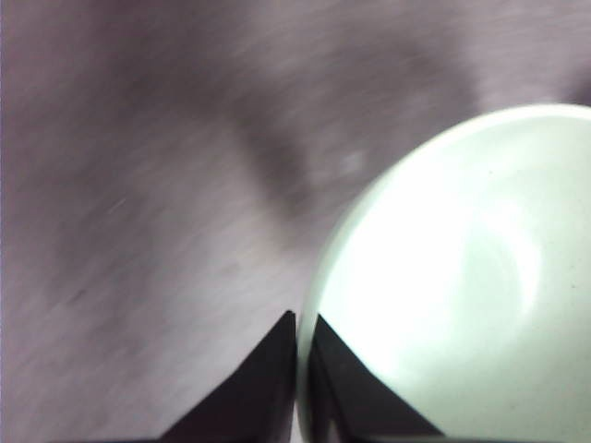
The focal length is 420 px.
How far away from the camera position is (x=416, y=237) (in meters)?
0.164

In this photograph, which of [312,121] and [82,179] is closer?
[82,179]

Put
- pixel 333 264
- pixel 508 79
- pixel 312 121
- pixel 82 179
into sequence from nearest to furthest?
pixel 333 264, pixel 82 179, pixel 312 121, pixel 508 79

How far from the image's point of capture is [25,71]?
0.617ft

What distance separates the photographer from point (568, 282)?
165 mm

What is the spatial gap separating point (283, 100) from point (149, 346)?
0.466 feet

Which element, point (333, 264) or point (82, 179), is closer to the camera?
point (333, 264)

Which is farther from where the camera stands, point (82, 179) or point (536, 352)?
point (82, 179)

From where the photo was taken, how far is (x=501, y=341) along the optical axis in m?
0.169

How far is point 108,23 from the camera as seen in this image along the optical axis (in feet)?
0.637

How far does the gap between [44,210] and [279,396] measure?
0.164 m

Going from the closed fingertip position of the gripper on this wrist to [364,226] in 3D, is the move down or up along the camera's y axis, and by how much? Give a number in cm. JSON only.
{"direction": "up", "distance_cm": 2.8}

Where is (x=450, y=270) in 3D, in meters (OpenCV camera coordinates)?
(0.059, 0.020, 0.169)

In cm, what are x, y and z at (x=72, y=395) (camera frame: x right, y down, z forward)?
(-11.2, 8.5, 20.5)

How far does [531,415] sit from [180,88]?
204mm

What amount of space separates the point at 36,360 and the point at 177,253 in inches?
3.22

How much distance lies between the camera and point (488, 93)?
24.1 cm

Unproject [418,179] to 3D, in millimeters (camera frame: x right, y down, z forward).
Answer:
(42, -15, 151)

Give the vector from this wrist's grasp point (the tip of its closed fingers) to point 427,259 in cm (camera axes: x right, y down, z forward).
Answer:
(4.8, -1.5, 4.3)

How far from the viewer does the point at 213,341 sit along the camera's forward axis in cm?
21.8

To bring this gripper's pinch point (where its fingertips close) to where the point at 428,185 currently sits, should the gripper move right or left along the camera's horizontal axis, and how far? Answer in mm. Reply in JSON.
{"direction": "right", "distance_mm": 45}

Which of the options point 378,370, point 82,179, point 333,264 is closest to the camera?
point 333,264

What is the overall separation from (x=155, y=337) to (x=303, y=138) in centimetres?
12.6

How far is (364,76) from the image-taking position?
0.734 feet

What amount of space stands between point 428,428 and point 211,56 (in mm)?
190

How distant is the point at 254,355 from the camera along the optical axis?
94 millimetres

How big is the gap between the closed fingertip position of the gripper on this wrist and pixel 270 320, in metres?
0.105
